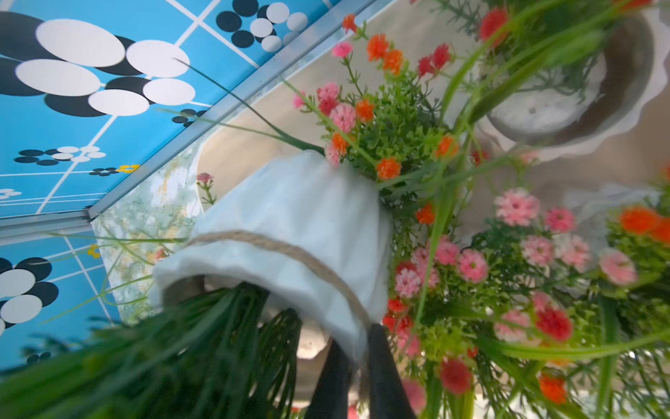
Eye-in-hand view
Operator: distance camera the surface at [65, 92]
(in inches)
Robot: The depth is 10.7 inches.
Operator: What's the depth of the surface at [141, 154] in this frame in inches?
Robot: Depth: 16.7 inches.
Operator: Give me the range from the camera to the surface at [102, 228]. (in inches)
Robot: Close to 19.6 inches.
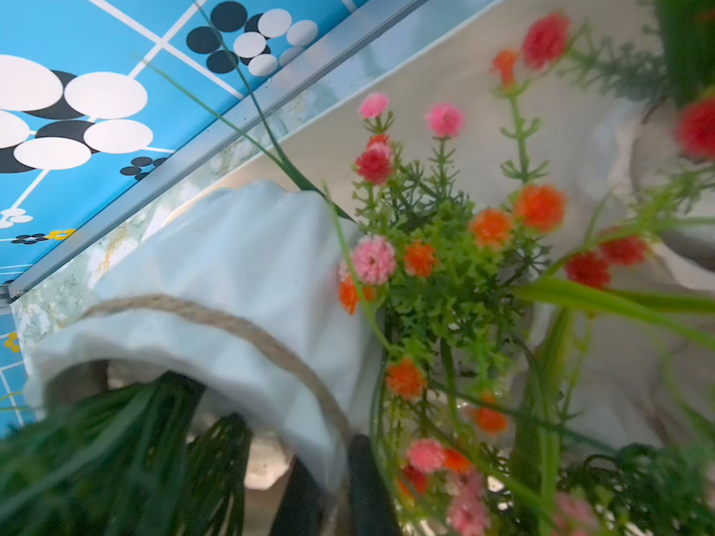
Operator: distance camera the surface at [105, 22]
(in inches)
Robot: The depth is 7.6 inches.
Operator: What's the depth of the surface at [275, 95] in this frame in inches?
Robot: Depth: 11.2 inches.
Operator: Give me the range from the camera to the surface at [369, 521]. (in inches)
Robot: Close to 2.6 inches.
